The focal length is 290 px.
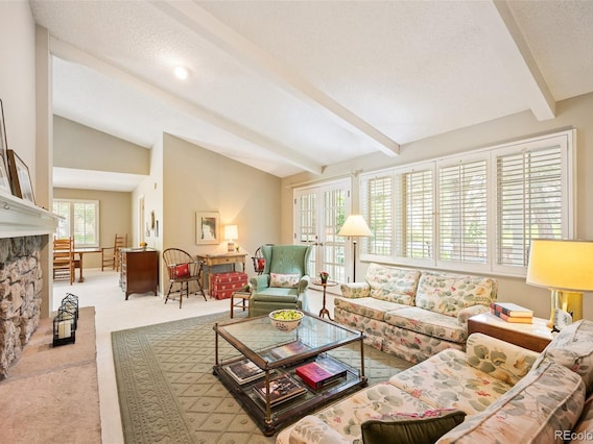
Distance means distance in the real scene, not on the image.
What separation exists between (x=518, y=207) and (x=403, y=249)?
4.65ft

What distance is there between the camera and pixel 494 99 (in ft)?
9.69

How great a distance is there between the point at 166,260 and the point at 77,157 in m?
2.58

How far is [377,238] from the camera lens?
450 centimetres

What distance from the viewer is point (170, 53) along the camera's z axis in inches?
119

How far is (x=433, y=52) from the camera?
2.46 m

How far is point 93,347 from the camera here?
2.36m

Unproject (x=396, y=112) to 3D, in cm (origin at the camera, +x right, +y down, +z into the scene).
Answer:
(113, -126, 339)

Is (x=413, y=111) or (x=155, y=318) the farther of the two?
(x=155, y=318)

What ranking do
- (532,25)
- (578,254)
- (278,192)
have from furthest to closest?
(278,192) > (532,25) > (578,254)

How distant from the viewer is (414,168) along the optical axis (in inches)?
158

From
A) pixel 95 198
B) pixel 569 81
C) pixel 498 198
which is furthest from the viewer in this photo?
pixel 95 198

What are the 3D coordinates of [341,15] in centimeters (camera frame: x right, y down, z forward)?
(34, -157, 223)

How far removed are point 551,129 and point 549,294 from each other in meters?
1.59

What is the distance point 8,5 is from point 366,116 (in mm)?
3310

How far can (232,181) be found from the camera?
589 cm

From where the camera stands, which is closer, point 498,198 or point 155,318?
point 498,198

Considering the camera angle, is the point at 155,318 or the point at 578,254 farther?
the point at 155,318

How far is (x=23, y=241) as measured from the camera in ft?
7.29

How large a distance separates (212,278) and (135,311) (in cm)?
127

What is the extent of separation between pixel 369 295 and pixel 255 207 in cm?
338

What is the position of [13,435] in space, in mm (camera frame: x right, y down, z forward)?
(-1349, 1014, 1354)

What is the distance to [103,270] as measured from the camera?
310 inches
